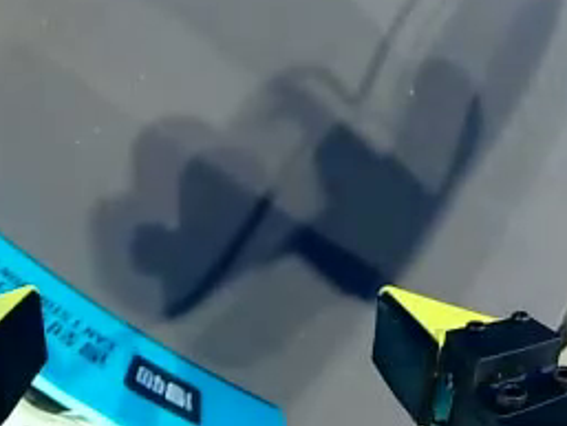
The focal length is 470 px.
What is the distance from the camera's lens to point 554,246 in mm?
420

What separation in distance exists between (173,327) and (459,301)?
251 mm

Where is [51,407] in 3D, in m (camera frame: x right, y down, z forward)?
(-0.143, 0.135, 0.262)

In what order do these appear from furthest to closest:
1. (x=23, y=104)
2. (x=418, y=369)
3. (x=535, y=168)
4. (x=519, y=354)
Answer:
(x=535, y=168)
(x=23, y=104)
(x=418, y=369)
(x=519, y=354)

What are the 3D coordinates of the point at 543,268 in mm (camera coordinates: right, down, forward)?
(263, 67, 420)

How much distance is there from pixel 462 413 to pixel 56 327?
0.865 feet

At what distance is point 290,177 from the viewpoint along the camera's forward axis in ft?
1.21

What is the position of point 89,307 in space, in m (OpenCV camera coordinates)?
(-0.146, 0.078, 0.335)

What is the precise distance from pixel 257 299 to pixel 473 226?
0.20 meters

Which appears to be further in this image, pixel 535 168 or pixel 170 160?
pixel 535 168

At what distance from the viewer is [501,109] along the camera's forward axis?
1.303ft

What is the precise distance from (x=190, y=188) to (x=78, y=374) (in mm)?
168

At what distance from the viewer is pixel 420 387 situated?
0.322ft

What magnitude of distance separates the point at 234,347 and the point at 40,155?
0.722ft

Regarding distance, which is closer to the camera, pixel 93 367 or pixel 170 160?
pixel 93 367

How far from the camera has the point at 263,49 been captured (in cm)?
35.6

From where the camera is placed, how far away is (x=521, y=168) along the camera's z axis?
40.5 centimetres

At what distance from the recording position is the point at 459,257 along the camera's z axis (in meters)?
0.40

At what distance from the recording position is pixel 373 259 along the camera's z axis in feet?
1.26

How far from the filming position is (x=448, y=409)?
85 millimetres

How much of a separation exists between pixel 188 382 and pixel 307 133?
21.3 centimetres

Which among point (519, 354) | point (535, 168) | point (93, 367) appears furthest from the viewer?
point (535, 168)

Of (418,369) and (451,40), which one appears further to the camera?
(451,40)
